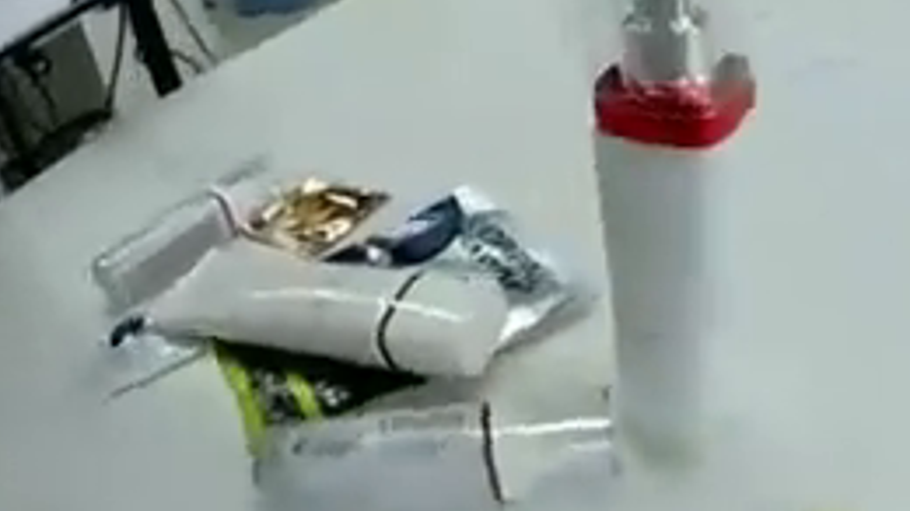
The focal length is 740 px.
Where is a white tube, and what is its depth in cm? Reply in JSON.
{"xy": [432, 323], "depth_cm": 27.5}
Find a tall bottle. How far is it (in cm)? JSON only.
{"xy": [673, 82], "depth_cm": 17.0}
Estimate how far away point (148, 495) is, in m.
0.27
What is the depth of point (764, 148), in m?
0.37
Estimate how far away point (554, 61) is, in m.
0.53
